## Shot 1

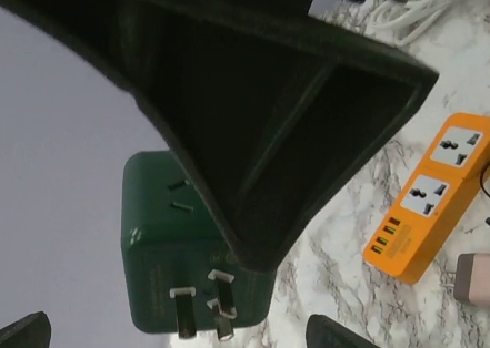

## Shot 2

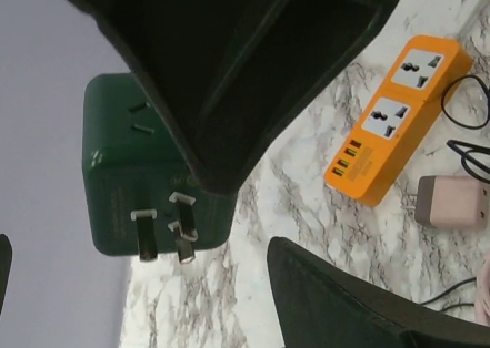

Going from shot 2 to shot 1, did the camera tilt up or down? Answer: Up
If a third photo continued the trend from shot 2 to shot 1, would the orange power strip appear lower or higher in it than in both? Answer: Lower
